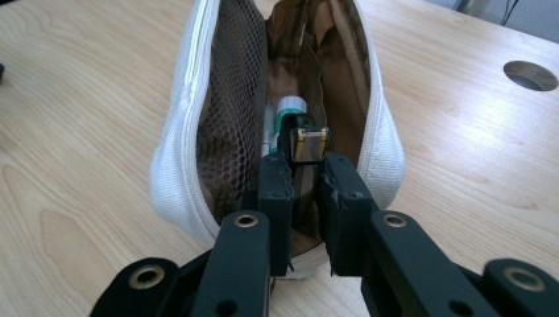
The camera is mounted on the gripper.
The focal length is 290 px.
> Which of the spot at pixel (x=522, y=217) and the spot at pixel (x=28, y=122) is at the greater distance from the camera?
spot at pixel (x=28, y=122)
> Which of the spot at pixel (x=227, y=77) and the spot at pixel (x=156, y=62) is at the greater distance from the camera?
spot at pixel (x=156, y=62)
> Which of the spot at pixel (x=45, y=114) and the spot at pixel (x=336, y=259) is at the greater distance from the camera?
spot at pixel (x=45, y=114)
> How far off is the spot at pixel (x=66, y=287) from whoever took this picture, in mm? Digits only.
168
> Distance from the spot at pixel (x=66, y=287) to the spot at pixel (x=522, y=217), in mm? Digits only.
299
